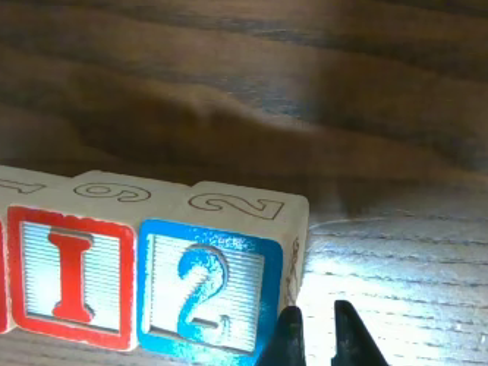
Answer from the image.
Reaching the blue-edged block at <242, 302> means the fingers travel 1.2 cm to the left, 1.0 cm up and 0.2 cm forward.
